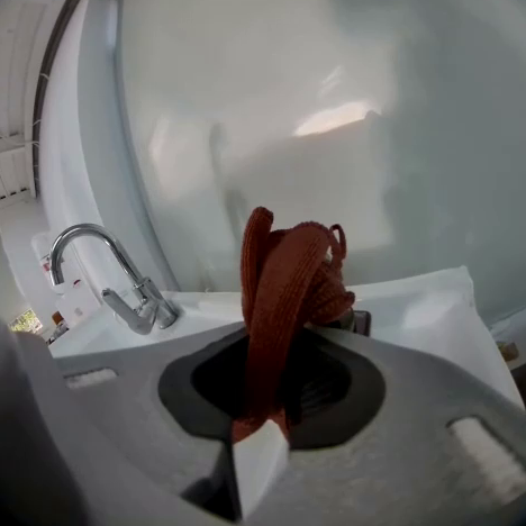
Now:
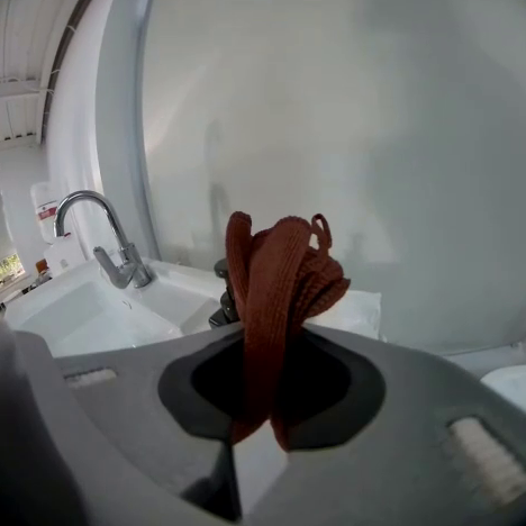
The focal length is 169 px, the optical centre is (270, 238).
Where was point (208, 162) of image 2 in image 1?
[216, 170]
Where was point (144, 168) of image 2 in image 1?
[145, 195]
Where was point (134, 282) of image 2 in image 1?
[158, 323]
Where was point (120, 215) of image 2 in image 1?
[127, 247]
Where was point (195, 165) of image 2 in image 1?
[201, 178]
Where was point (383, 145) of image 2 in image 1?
[407, 109]
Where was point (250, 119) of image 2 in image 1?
[255, 112]
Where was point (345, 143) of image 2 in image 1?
[368, 114]
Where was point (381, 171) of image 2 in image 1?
[412, 136]
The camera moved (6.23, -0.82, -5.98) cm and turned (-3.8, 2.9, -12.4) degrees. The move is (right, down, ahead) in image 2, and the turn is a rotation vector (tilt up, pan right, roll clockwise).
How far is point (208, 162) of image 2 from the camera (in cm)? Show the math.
Same point in image 1: (216, 170)
Lens distortion: too large to triangulate
Depth by eye ≈ 42.6 cm
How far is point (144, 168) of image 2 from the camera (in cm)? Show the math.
Same point in image 1: (145, 195)
Lens distortion: too large to triangulate
Depth by eye ≈ 53.7 cm
